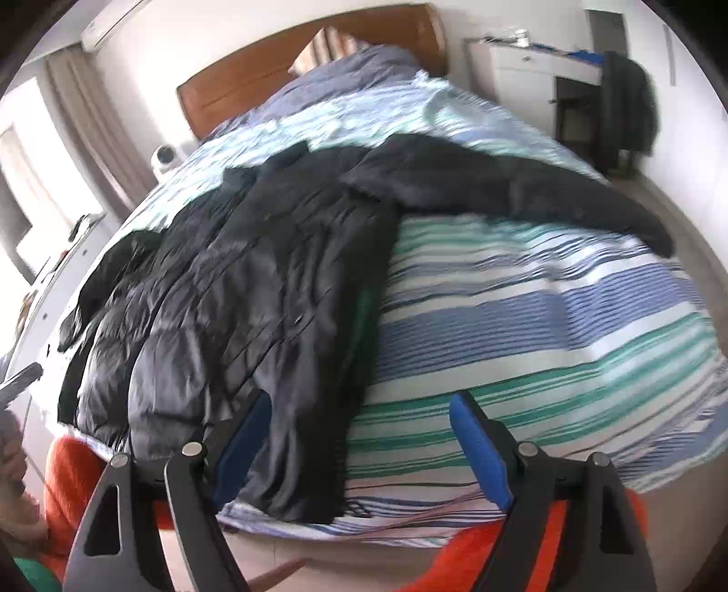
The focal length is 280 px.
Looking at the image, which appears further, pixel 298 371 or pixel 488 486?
pixel 298 371

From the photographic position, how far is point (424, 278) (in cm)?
24.4

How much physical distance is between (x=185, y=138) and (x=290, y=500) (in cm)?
254.3

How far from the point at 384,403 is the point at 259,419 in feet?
0.33

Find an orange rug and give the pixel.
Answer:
[477,560]

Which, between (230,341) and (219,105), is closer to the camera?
(230,341)

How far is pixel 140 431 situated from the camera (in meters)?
0.16

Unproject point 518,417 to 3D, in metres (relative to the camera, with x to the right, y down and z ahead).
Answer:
(0.104, 0.067, 0.150)

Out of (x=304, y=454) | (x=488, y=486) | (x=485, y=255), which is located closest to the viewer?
(x=488, y=486)

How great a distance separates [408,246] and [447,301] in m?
0.09

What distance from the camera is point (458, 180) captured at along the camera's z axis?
0.952 ft

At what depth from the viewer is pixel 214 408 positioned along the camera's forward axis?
0.567ft

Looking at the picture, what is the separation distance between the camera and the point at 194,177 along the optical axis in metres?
0.81

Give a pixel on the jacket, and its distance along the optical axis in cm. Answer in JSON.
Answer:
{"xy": [255, 291], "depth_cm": 22.5}

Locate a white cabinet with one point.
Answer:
[523,77]

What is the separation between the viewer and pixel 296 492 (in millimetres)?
131

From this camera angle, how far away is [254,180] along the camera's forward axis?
0.50 meters

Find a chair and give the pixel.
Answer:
[628,104]

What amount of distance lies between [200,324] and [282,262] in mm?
92

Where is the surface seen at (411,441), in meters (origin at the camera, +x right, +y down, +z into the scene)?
(0.033, 0.078, 0.158)

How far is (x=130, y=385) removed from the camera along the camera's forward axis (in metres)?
0.19
